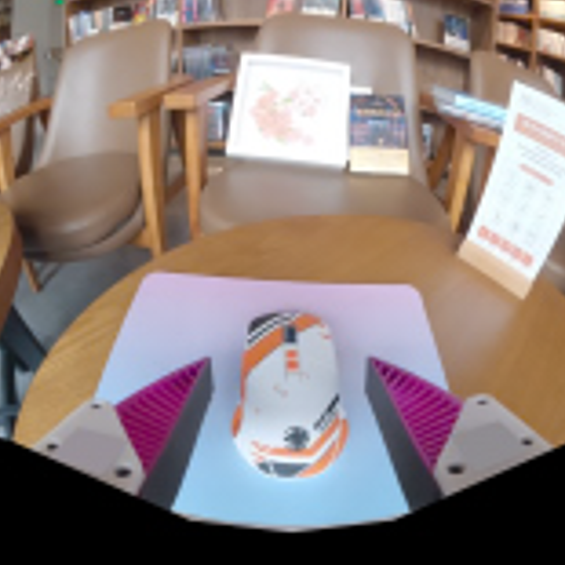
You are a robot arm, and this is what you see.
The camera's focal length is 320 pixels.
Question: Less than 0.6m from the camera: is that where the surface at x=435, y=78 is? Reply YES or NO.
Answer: NO

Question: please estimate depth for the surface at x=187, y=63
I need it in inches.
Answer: Roughly 53.8in

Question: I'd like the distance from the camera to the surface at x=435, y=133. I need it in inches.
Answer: Roughly 61.0in

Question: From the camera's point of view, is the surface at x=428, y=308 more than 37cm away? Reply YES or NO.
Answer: NO

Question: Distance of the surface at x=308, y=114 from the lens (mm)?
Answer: Roughly 697mm

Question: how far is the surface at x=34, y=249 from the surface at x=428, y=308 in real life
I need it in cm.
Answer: Roughly 71.4cm

